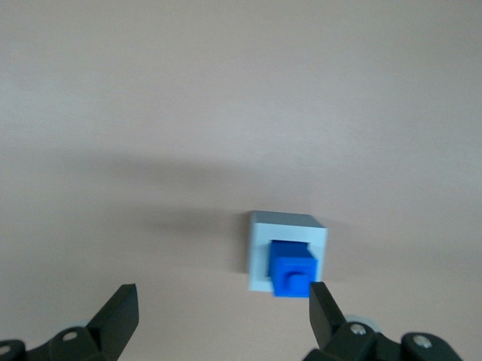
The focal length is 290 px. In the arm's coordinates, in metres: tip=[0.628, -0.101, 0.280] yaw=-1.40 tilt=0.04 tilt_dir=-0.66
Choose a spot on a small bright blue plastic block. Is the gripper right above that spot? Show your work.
Small bright blue plastic block: pixel (294, 266)
Where the gripper would land: (233, 197)
Offset right in the image ~ 0.065 m
Offset up in the image ~ -0.056 m
Image right, in the arm's axes = (cos(yaw), sin(yaw)) = (cos(-1.40), sin(-1.40)) = (0.170, -0.985)
Image up, in the arm's axes = (-sin(yaw), cos(yaw)) = (0.985, 0.170)
Move = offset right * image right + offset up * image up = 0.065 * (0.170, -0.985) + (-0.056) * (0.985, 0.170) = (-0.044, -0.074) m
New position = tip + move = (0.628, -0.101) + (-0.044, -0.074) = (0.584, -0.175) m
Distance to move = sqrt((-0.044)**2 + (-0.074)**2) = 0.086 m
Lined up (within 0.02 m)? 0.086 >= 0.02, so no
